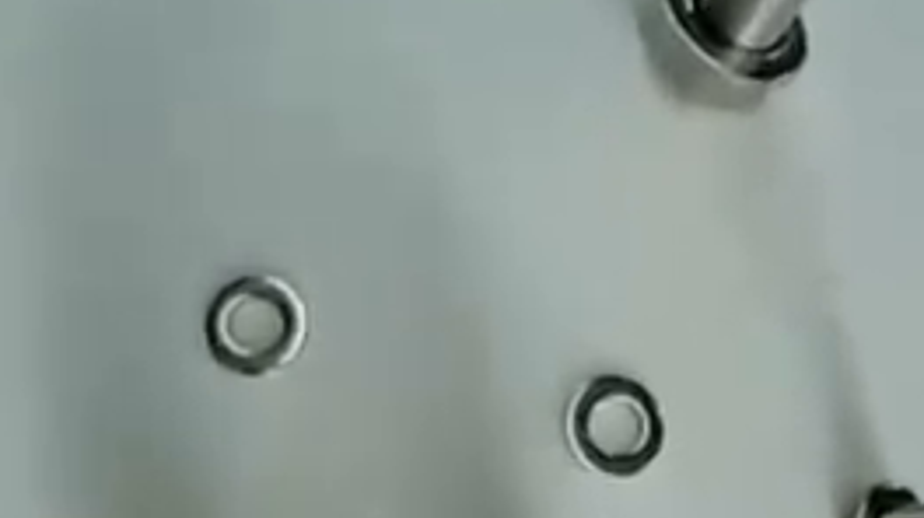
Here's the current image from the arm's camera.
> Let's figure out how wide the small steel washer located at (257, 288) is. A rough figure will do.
Around 2 cm
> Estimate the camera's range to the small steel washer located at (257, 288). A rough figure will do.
Around 14 cm
